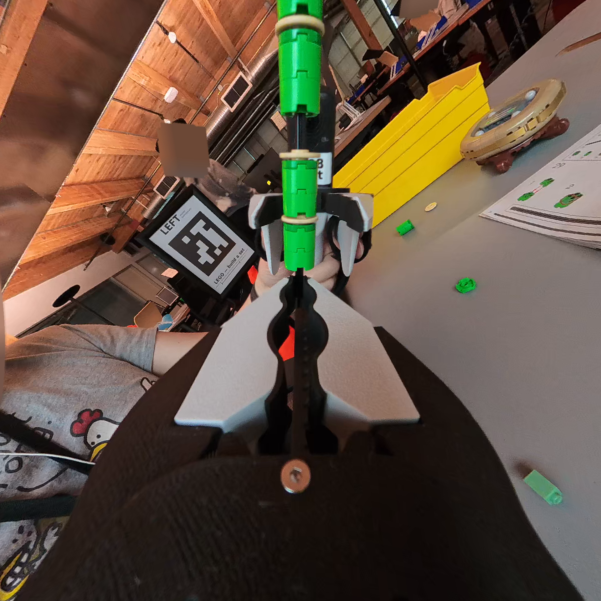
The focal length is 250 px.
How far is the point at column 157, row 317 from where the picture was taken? 2609 millimeters
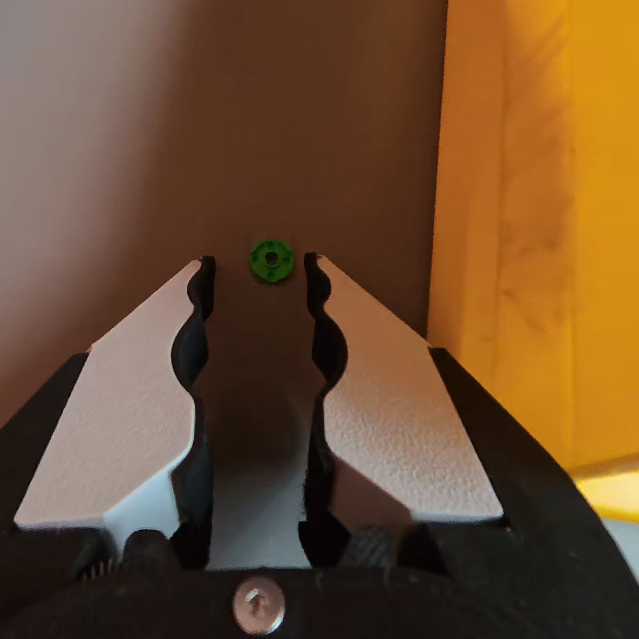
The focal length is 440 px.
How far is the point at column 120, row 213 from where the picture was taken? 148 millimeters
